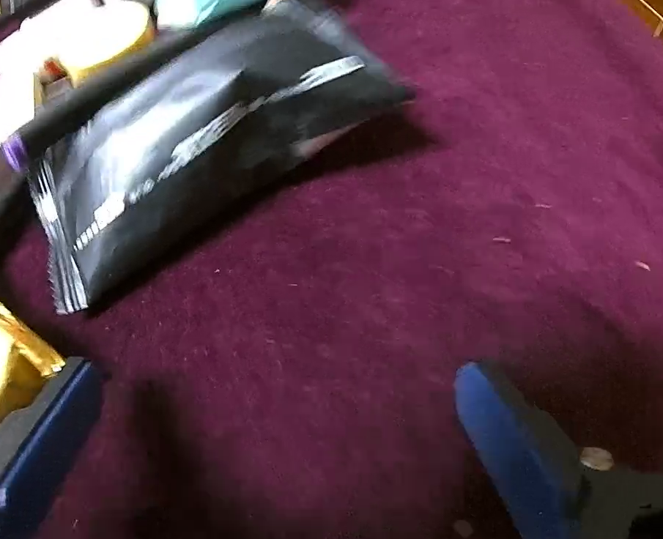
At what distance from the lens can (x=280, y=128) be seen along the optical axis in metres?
0.134

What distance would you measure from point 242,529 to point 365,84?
136mm

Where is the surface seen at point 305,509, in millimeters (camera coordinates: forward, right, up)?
(107, -5, -63)

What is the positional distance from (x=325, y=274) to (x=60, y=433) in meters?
0.087

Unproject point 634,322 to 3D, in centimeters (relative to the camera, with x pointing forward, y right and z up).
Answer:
(13.0, 10.6, -2.0)

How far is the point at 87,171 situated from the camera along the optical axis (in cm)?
12.4

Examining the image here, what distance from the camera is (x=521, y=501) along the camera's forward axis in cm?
7.4

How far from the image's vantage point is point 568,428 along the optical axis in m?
0.116

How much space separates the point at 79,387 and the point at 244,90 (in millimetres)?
94

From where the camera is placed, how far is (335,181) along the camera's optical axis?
15.2 cm

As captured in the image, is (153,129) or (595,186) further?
(595,186)

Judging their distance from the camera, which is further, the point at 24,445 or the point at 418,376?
the point at 418,376

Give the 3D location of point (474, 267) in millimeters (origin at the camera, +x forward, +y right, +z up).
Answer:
(139, 46, 0)

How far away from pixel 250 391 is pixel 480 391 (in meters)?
0.062

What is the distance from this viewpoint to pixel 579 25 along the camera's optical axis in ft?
0.672

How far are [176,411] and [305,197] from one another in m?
0.080

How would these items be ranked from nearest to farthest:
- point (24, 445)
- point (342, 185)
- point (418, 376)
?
point (24, 445) → point (418, 376) → point (342, 185)

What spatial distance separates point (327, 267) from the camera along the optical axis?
0.454 ft

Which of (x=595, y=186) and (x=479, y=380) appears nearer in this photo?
(x=479, y=380)

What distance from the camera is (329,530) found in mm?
105

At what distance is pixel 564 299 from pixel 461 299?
0.122 feet

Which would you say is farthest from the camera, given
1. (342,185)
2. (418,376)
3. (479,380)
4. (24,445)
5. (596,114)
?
(596,114)

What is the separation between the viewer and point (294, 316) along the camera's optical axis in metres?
0.131
